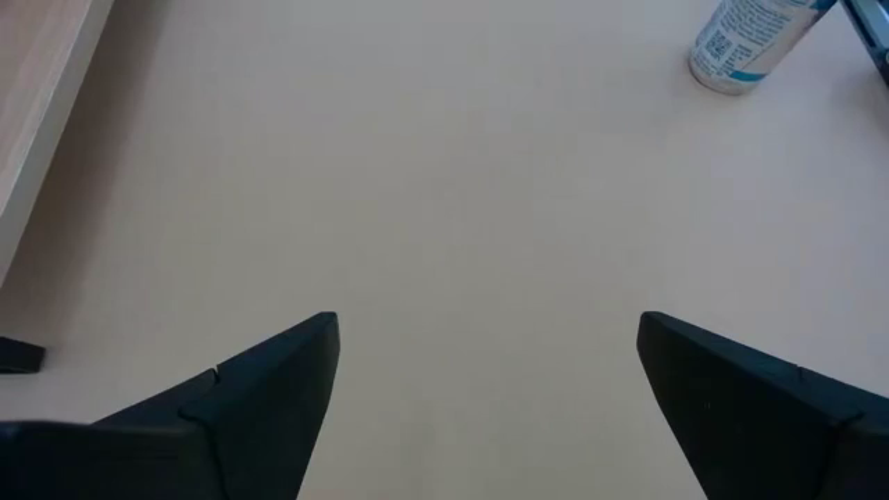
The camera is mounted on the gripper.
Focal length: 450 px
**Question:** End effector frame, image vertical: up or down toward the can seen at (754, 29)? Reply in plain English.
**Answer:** Go up to aim at the can seen at (754, 29).

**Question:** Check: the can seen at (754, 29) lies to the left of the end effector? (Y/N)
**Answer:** N

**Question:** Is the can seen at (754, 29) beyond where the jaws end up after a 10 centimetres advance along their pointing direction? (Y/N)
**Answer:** Y

